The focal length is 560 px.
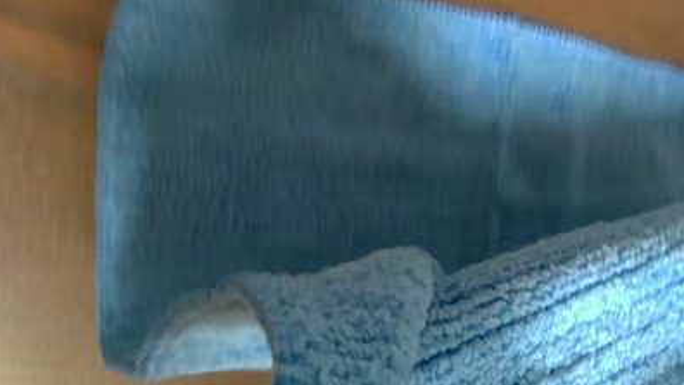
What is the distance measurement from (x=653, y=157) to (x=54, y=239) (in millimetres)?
264

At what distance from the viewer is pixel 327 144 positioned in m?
0.20

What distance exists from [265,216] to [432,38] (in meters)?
0.09

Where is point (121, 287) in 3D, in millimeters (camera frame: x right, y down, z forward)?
(-69, 30, 172)

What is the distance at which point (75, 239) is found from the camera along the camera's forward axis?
0.543 feet

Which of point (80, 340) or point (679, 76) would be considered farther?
point (679, 76)

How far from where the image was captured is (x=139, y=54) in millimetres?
171

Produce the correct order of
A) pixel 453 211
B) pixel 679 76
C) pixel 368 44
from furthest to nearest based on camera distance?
pixel 679 76 → pixel 453 211 → pixel 368 44

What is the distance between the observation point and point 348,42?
0.20 m

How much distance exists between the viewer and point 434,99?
219 millimetres

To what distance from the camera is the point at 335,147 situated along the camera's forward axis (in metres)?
0.20

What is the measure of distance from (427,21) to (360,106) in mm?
44

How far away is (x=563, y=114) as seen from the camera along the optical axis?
24.9cm

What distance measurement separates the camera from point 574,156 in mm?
253

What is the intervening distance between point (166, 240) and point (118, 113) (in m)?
0.04

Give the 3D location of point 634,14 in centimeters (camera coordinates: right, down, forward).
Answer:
(13.6, -8.2, 26.5)

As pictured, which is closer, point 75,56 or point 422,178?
point 75,56

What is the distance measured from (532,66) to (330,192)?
0.11m

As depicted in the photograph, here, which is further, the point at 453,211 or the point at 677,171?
the point at 677,171

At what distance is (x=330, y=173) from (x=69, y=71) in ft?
0.29

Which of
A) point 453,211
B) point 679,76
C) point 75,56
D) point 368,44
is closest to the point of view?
point 75,56

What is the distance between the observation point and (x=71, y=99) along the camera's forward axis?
0.536ft

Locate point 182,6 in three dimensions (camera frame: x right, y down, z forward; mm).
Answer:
(-50, -58, 176)
